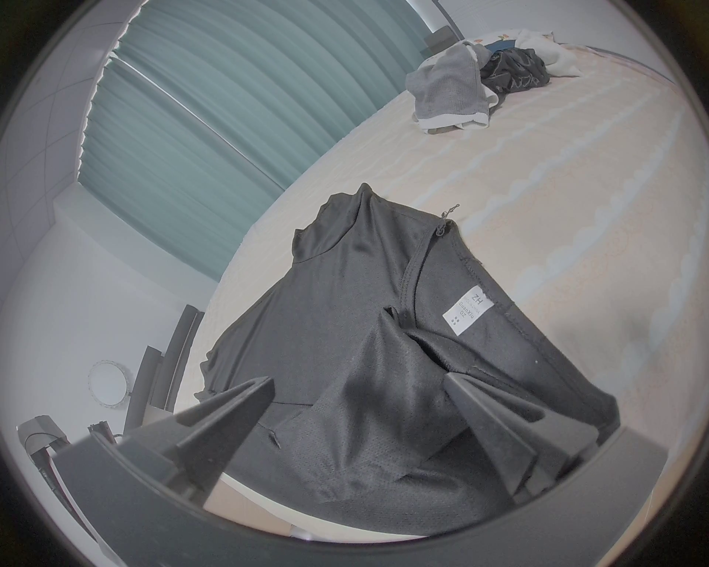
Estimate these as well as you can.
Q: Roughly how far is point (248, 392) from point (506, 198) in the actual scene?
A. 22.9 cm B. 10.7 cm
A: A
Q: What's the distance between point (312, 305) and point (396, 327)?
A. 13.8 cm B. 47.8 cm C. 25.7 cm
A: A
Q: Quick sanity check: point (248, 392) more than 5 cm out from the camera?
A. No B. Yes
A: B
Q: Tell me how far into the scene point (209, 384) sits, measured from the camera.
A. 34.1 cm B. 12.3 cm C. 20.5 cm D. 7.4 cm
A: A
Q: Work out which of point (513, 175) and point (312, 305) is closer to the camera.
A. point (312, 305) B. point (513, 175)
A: B
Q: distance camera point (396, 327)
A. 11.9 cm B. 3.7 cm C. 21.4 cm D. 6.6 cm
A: A
